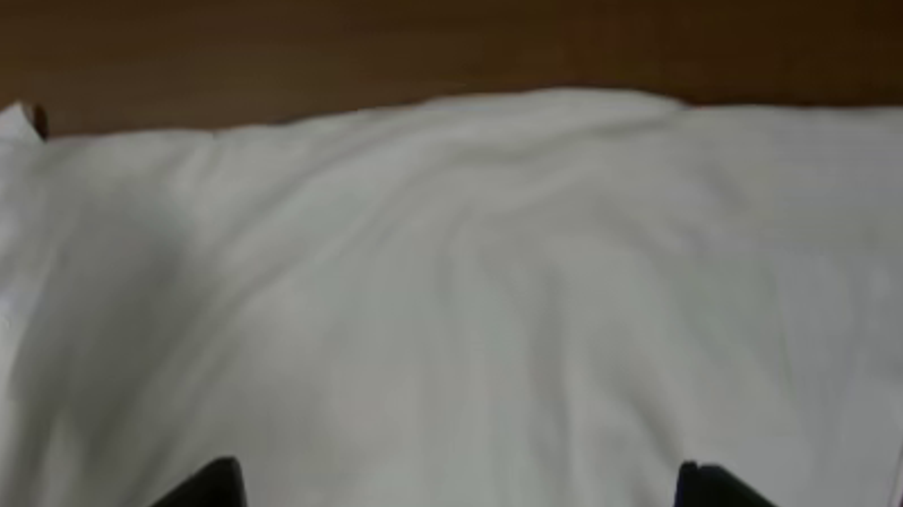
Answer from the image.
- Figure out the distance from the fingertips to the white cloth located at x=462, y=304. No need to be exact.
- The gap is 26 cm.
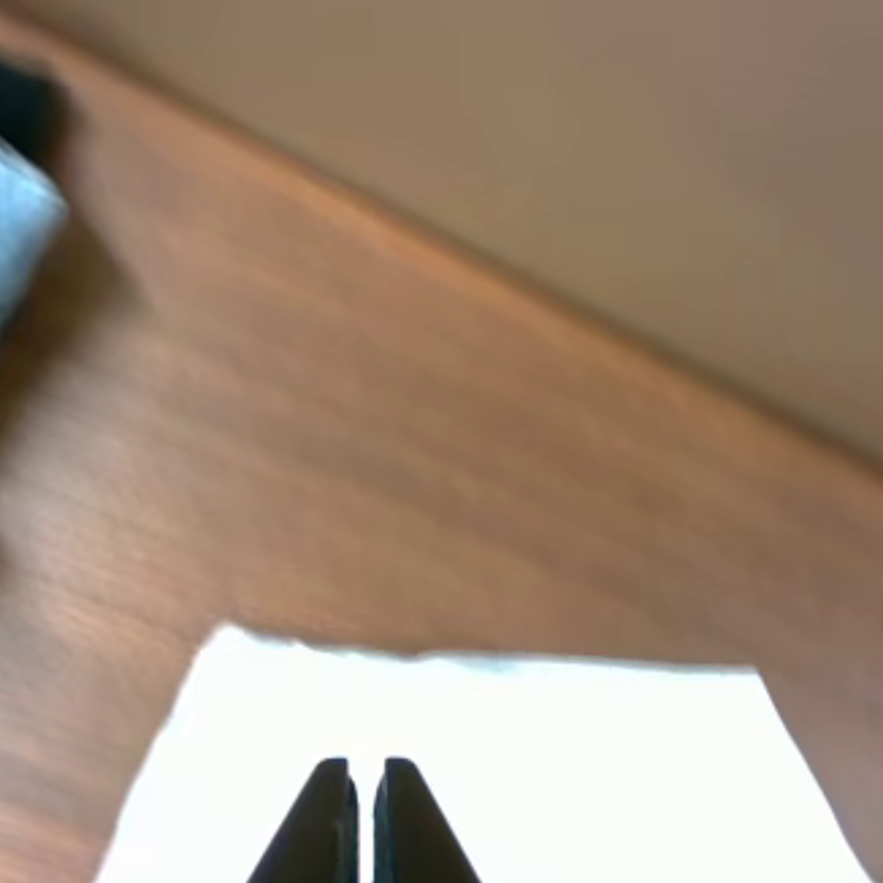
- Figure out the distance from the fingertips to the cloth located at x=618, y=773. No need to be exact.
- The gap is 25 cm.
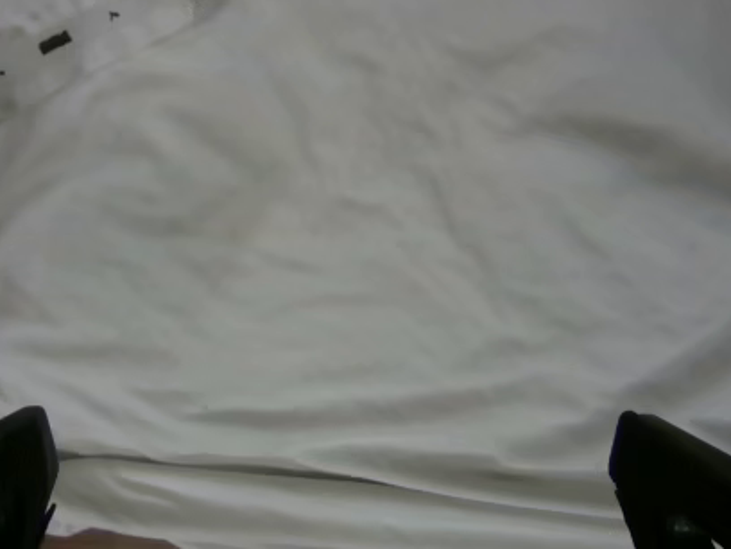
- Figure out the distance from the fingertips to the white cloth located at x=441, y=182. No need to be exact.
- The gap is 15 cm.
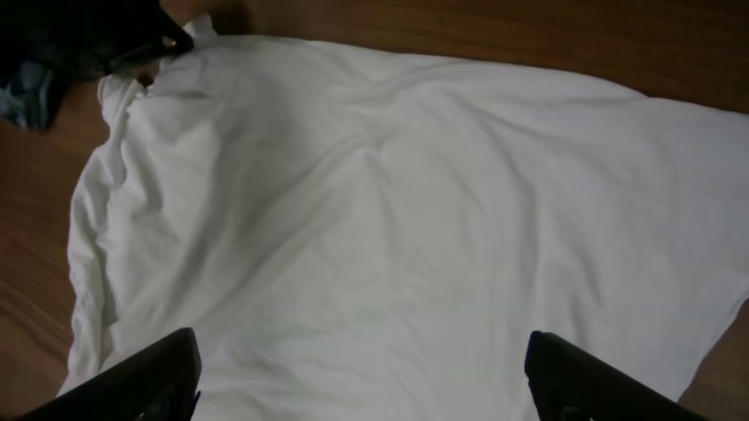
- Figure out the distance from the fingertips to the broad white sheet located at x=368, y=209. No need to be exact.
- The gap is 27 cm.
